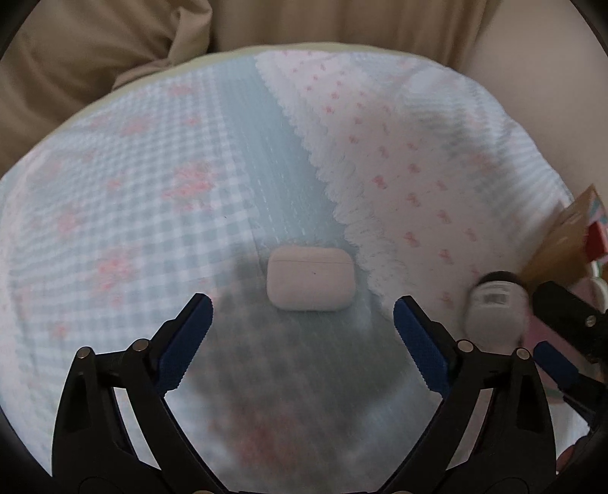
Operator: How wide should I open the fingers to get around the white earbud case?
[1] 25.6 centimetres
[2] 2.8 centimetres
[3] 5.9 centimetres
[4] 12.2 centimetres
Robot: [3] 5.9 centimetres
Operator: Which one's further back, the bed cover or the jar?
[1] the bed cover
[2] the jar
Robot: [1] the bed cover
